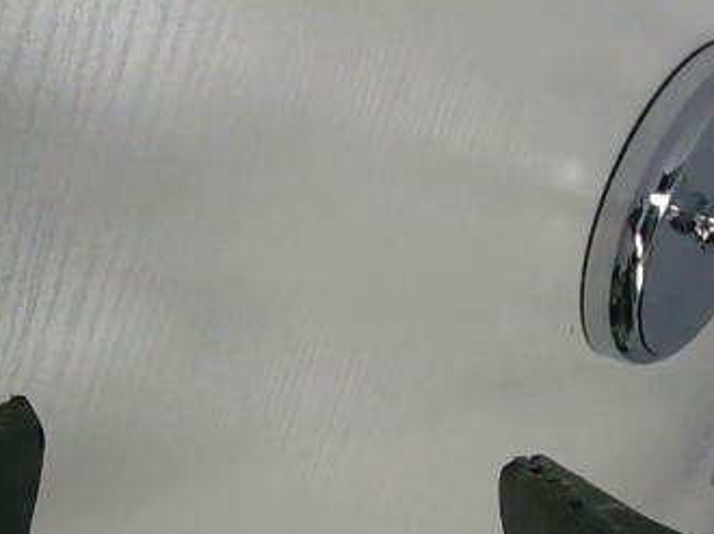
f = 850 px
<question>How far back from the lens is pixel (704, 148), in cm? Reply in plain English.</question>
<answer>From the lens, pixel (704, 148) is about 35.7 cm away.</answer>
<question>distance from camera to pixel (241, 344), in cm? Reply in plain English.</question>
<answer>Measured from the camera, pixel (241, 344) is 22.6 cm away.</answer>
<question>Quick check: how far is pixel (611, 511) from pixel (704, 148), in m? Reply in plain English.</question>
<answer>Between pixel (611, 511) and pixel (704, 148), the distance is 0.279 m.</answer>
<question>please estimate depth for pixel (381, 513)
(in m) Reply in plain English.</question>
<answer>Seen from the camera, pixel (381, 513) lies at a depth of 0.310 m.</answer>
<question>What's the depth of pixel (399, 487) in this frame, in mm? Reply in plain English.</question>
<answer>Pixel (399, 487) appears at a camera distance of 312 mm.</answer>
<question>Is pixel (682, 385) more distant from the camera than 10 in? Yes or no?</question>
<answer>Yes</answer>
